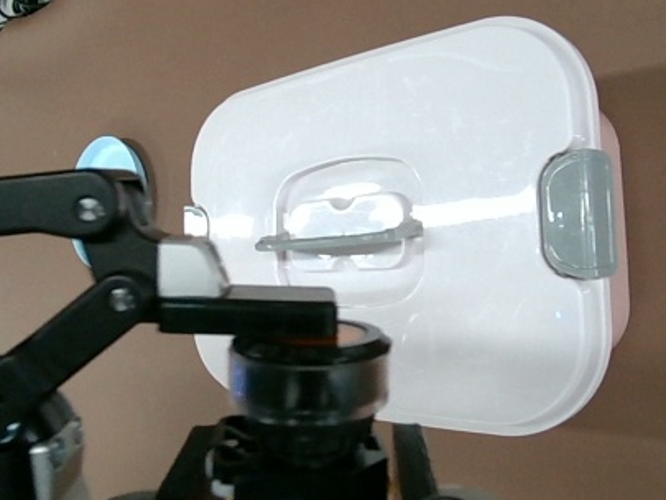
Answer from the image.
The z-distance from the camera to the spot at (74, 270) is 37.7 inches.
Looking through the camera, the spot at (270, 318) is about 5.2 inches away.
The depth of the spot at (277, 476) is 5.0 inches.
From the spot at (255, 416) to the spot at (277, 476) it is 0.5 inches.
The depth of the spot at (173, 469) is 5.5 inches.
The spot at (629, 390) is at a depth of 17.7 inches.
